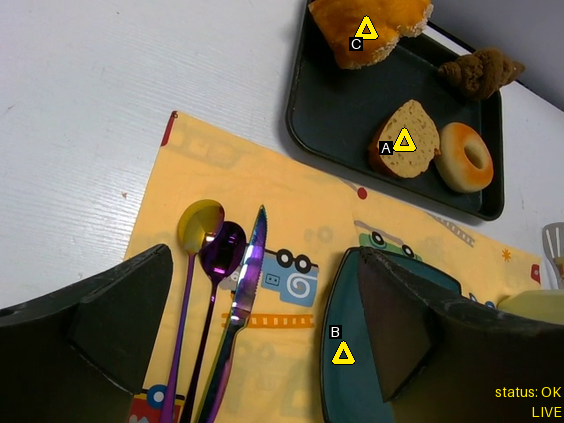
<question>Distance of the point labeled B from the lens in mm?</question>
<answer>~335 millimetres</answer>
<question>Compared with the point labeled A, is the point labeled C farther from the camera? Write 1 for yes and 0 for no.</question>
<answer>0</answer>
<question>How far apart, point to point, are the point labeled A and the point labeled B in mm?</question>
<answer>~258 millimetres</answer>
